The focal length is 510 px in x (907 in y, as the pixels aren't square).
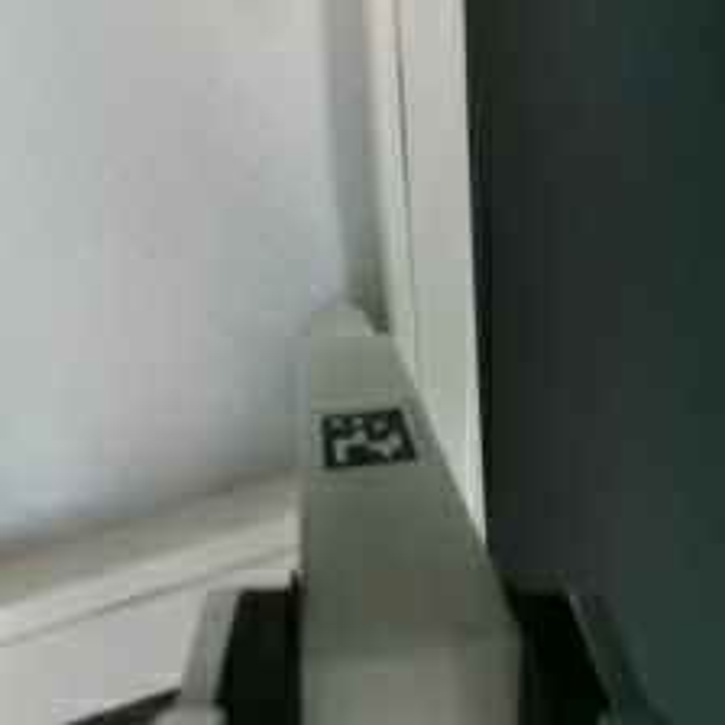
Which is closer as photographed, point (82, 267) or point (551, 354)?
point (82, 267)

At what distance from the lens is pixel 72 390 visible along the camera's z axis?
0.636 ft

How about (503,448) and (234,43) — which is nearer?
(234,43)

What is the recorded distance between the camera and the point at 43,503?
19.8cm

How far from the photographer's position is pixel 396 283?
0.18m

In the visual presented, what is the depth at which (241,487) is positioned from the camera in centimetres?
20.5

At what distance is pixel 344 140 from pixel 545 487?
0.12 metres

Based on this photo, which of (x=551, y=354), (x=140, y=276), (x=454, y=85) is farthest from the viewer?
(x=551, y=354)

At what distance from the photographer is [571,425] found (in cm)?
22.0

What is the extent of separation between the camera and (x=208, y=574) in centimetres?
18.1

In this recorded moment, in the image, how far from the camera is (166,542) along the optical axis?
0.613 ft

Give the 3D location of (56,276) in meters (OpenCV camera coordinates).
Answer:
(-0.114, -0.016, 0.188)

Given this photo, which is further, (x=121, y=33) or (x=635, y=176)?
(x=635, y=176)

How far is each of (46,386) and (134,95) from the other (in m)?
0.07

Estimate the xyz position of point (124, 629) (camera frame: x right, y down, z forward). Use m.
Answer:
(-0.085, 0.053, 0.179)

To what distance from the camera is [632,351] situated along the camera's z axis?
8.63 inches

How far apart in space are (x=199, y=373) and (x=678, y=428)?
0.20 metres

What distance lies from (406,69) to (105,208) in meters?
0.11

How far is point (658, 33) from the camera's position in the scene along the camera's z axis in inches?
8.02

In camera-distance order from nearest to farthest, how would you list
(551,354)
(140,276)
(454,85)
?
1. (454,85)
2. (140,276)
3. (551,354)

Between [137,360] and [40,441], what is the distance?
41mm

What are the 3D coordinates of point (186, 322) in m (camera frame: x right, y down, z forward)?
(-0.069, -0.007, 0.196)

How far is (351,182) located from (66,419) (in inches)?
4.70
